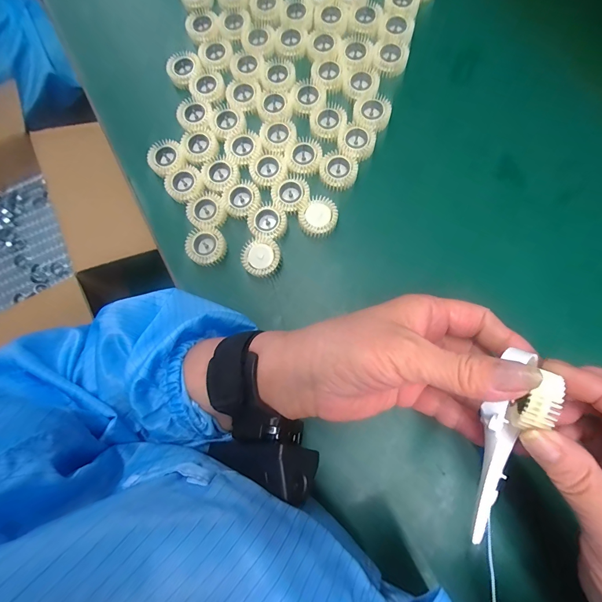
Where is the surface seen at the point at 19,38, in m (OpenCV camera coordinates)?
(-0.708, -0.662, 0.857)

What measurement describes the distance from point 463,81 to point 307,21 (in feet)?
0.52

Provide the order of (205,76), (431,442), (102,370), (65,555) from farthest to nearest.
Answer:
1. (205,76)
2. (431,442)
3. (102,370)
4. (65,555)

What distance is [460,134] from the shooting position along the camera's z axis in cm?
30.1

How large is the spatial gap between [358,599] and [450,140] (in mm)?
330

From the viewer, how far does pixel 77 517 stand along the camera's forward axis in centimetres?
12.6

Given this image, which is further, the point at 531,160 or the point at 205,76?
the point at 205,76

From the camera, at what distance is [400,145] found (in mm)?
297

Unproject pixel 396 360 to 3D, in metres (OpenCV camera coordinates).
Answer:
(0.047, 0.029, 0.167)

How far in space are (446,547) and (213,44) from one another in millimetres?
473

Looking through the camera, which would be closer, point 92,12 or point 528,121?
point 528,121

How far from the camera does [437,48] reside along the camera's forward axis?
322 mm

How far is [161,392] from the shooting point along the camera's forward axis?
21.3 centimetres

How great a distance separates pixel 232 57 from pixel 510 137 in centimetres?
26.7

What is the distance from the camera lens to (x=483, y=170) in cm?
29.0

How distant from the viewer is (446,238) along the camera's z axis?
0.897ft

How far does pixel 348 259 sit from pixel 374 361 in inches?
5.08

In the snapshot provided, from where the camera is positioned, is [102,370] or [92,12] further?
[92,12]

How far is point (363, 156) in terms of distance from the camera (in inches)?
11.52

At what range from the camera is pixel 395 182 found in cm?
28.9

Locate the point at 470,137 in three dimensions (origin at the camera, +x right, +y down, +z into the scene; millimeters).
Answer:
(149, -144, 299)

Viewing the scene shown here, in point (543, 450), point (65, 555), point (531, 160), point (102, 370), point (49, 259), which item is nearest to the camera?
point (65, 555)

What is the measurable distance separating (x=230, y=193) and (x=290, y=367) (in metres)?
0.18
